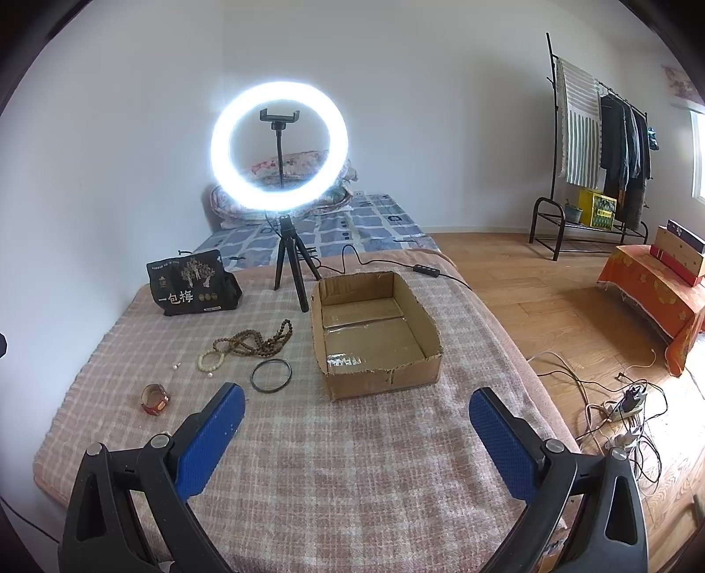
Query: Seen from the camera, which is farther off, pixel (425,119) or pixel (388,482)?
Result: That would be pixel (425,119).
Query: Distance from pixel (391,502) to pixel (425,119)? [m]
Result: Somewhere around 1.947 metres.
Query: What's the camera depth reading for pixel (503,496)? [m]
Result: I'd say 0.221 metres.
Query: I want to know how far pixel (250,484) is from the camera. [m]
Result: It's about 0.262 metres away.
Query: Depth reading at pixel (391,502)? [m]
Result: 0.241 metres, roughly.
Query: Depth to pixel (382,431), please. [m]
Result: Somewhere near 0.320 metres.
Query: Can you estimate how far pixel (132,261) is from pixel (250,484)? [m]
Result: It comes to 0.817 metres.
